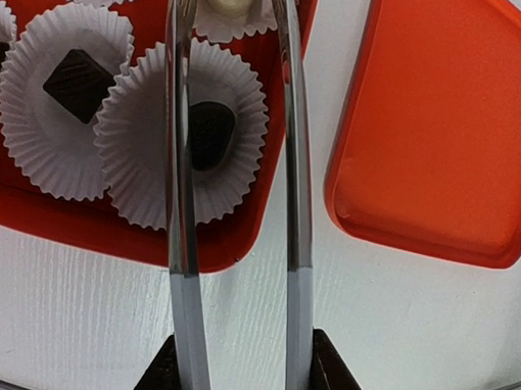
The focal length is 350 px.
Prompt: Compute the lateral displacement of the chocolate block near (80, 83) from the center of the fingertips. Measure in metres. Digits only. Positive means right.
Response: -0.073

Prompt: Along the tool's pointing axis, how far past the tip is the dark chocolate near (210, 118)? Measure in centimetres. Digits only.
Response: 9.0

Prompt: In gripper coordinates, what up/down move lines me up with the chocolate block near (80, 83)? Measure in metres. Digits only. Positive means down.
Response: -0.060

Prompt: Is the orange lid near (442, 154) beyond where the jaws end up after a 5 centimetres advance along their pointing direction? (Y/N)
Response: Y

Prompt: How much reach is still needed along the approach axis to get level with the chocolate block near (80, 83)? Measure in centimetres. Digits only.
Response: 8.5

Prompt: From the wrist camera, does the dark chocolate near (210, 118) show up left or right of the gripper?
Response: left

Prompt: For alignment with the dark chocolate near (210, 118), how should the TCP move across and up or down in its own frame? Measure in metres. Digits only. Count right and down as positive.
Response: -0.014, -0.040

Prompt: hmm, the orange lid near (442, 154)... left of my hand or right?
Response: right

